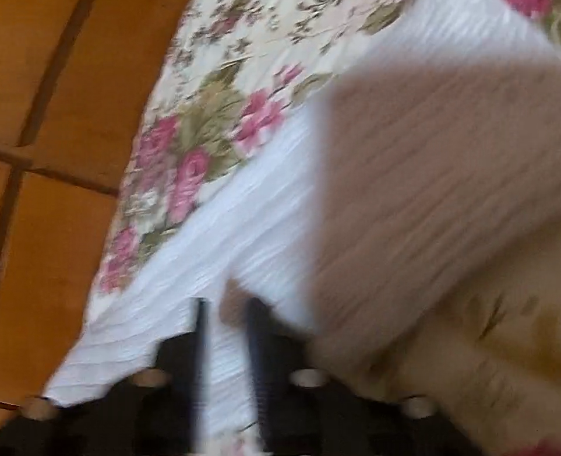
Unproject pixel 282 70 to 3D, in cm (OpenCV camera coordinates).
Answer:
(0.3, -8.6, 18.2)

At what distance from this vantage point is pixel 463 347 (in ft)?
0.242

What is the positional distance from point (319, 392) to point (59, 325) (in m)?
0.498

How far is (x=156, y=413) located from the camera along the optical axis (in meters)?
0.067

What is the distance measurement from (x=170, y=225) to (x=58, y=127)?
279mm

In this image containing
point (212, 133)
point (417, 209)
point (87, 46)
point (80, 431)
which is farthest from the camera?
point (87, 46)

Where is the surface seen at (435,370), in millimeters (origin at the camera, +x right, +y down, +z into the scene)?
(39, 34, 77)

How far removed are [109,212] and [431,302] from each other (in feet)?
1.495

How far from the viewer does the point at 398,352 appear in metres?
0.085

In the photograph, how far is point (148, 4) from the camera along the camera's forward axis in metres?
0.406

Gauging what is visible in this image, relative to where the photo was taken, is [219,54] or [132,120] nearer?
[219,54]

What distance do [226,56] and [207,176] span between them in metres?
0.101

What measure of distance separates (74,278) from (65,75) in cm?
28.1

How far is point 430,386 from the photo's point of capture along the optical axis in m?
0.077

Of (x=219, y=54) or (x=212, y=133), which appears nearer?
(x=212, y=133)

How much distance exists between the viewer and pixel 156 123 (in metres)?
0.320

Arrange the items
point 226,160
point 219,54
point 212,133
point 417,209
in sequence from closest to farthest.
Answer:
point 417,209 → point 226,160 → point 212,133 → point 219,54

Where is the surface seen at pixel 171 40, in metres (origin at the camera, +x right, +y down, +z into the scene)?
(-0.146, -0.266, 0.438)

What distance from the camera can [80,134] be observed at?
40.1cm

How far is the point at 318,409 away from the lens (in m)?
0.068

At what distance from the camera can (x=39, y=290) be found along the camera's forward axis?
0.408 metres

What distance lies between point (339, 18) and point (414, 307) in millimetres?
140

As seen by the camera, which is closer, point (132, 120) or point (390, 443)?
point (390, 443)
